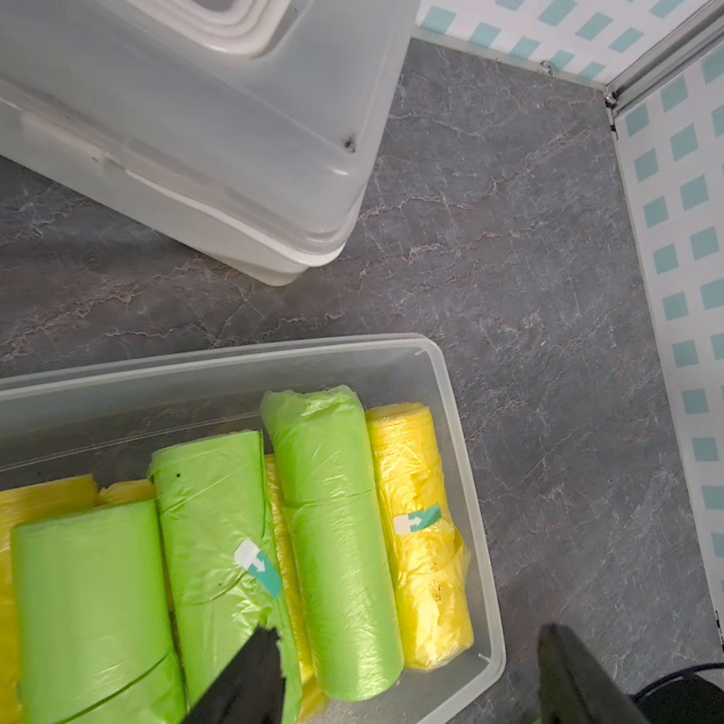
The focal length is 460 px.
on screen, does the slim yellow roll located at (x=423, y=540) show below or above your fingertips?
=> Above.
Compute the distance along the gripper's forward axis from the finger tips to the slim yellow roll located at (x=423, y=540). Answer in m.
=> 0.133 m.
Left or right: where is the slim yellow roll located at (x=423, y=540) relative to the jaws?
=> Right.
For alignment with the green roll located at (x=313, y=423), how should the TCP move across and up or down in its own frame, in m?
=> Left: 0.045 m; down: 0.026 m.
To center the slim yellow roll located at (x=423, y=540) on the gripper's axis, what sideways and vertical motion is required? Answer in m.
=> Right: 0.011 m; down: 0.093 m.
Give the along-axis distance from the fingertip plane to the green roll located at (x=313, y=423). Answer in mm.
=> 139 mm.
